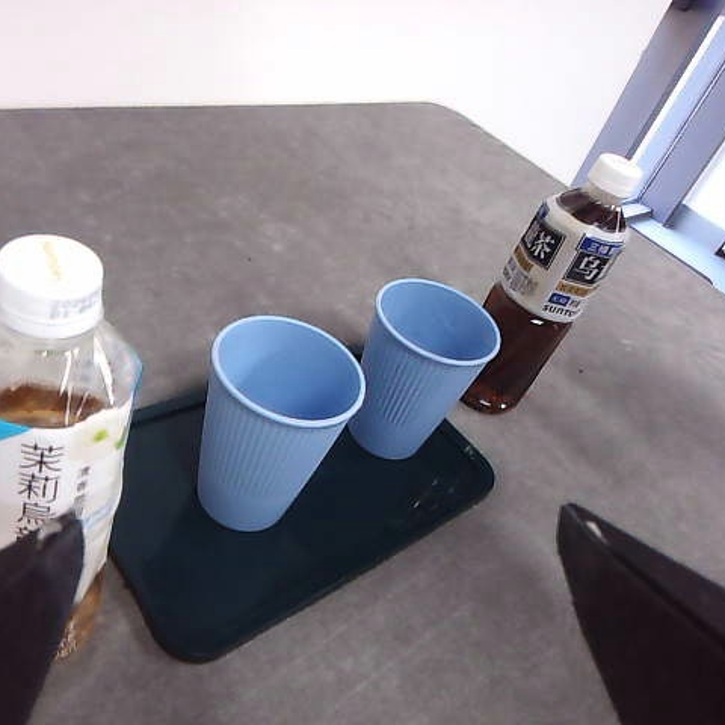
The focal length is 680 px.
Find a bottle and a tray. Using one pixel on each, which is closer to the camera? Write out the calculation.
Bottle: at (571, 245), depth ≈ 45.4 cm
Tray: at (212, 585), depth ≈ 37.6 cm
Compare the depths: 37.6 < 45.4
Closer: tray
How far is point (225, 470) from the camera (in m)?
0.372
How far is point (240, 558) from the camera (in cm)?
39.4
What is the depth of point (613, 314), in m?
0.761
